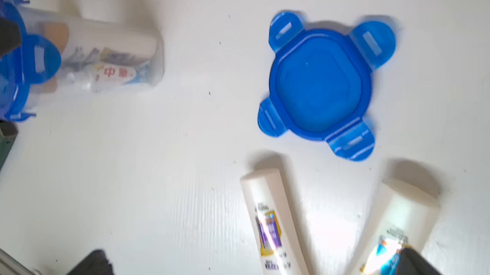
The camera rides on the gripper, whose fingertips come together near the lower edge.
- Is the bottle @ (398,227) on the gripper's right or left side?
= right
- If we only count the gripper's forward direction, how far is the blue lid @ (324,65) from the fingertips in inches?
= 6.6
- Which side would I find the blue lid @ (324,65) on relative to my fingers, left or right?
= right
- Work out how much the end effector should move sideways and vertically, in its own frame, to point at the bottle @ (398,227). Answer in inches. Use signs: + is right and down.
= (4.0, 3.3)
